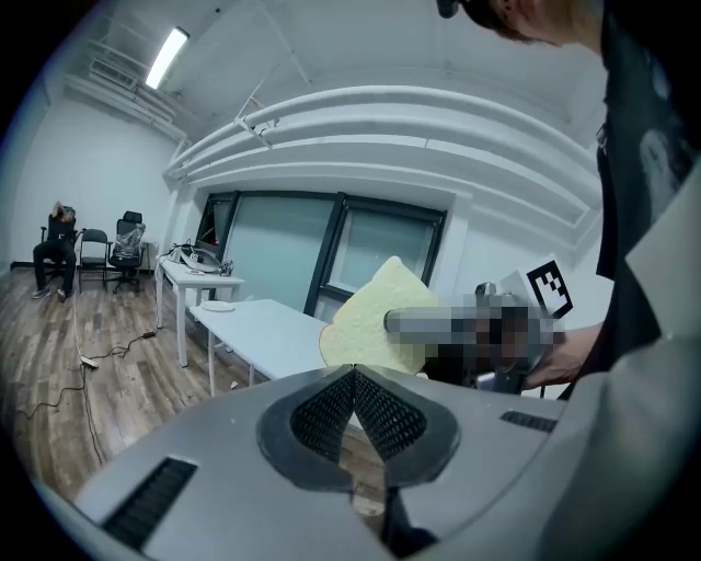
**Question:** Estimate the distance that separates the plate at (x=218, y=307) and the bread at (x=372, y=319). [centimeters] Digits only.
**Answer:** 89

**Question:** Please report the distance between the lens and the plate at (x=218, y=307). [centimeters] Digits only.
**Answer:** 71

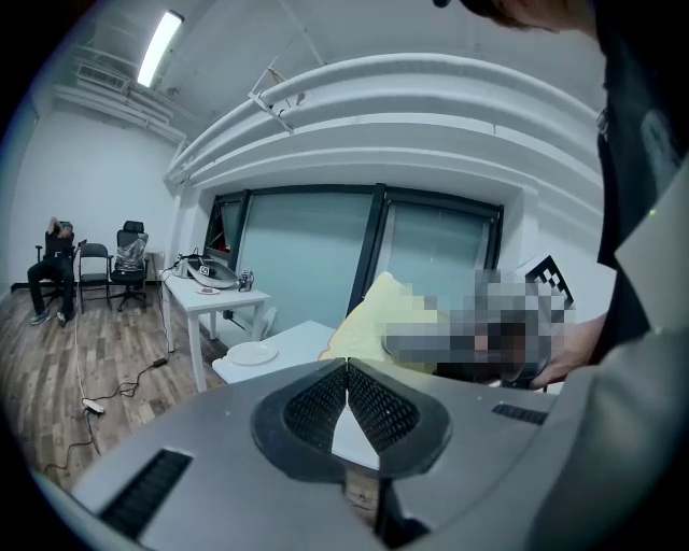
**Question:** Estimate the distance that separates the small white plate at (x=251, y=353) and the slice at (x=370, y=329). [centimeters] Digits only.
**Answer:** 53

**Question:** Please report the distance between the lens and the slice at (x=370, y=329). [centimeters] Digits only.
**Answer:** 16

